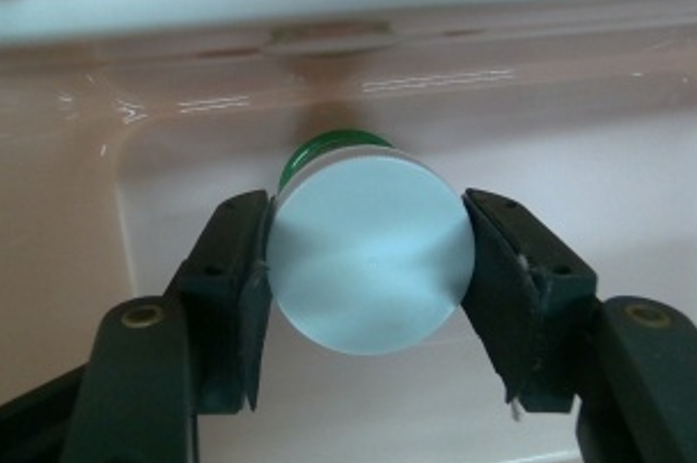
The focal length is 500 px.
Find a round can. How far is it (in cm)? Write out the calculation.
Position in the image: (372, 253)
Opposite edges: (269, 242), (473, 242)
Size in the image = 473 - 269 = 204 px
Real size ≈ 3.9 cm
Depth = focal length × real size / size in the image = 500 × 3.9 / 204 = 9.6 cm
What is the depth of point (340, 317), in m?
0.10
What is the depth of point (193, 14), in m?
0.03
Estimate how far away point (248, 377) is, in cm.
7.9
